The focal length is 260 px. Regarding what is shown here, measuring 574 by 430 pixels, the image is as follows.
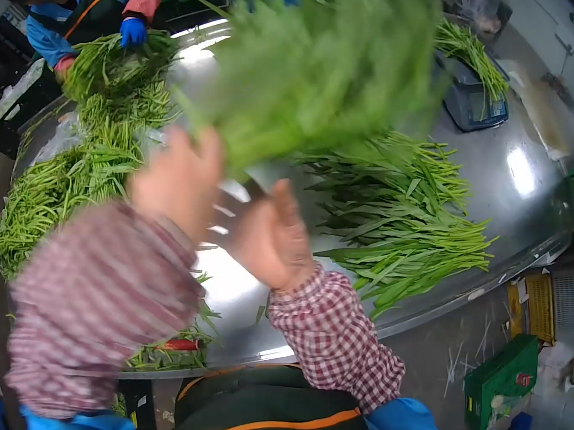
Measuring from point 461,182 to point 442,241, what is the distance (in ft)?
0.614

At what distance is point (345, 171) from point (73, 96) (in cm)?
77.5

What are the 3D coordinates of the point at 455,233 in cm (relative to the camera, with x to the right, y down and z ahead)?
(41.3, 3.4, 53.9)

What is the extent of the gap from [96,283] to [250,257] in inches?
6.42

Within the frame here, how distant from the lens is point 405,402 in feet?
0.787

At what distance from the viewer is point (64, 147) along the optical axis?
70.4cm

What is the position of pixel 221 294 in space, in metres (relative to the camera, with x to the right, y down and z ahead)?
(-0.141, 0.175, 0.545)

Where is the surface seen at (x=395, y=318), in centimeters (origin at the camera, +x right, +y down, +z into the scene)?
(25.4, 22.2, 52.3)

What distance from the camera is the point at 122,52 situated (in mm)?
556

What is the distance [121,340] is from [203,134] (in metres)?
0.168

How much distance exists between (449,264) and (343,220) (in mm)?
288

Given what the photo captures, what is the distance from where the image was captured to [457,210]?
59.3 centimetres

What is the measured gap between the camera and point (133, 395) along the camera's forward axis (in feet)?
3.105

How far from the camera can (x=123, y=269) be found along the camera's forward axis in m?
0.130

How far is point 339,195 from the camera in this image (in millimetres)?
599

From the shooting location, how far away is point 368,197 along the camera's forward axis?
0.549m

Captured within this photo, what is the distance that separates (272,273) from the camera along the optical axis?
0.873 feet

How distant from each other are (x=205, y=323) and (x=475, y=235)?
69.4 cm
